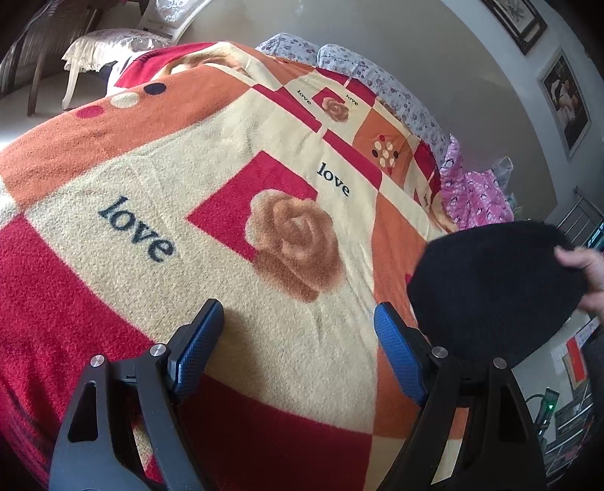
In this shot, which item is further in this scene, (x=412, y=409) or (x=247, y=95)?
(x=247, y=95)

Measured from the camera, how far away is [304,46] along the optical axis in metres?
0.75

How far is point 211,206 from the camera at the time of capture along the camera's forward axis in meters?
0.17

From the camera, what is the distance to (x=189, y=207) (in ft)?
0.50

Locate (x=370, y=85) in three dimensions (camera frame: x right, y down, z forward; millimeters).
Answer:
(312, -705, 808)

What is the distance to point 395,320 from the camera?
0.317 feet

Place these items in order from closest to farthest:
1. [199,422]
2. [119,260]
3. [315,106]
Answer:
[199,422]
[119,260]
[315,106]

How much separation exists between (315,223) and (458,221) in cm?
119.4

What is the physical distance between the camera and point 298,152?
294 mm

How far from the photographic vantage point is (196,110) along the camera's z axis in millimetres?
226

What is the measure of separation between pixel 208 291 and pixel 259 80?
543 mm

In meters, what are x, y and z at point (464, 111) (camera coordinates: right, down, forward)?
(1.048, -0.855, 1.008)

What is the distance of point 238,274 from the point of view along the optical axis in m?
0.14

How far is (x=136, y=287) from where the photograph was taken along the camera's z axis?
9.6cm

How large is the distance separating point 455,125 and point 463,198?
1.704 feet

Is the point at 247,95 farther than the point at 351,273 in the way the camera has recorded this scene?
Yes

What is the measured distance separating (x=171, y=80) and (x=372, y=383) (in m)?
0.41
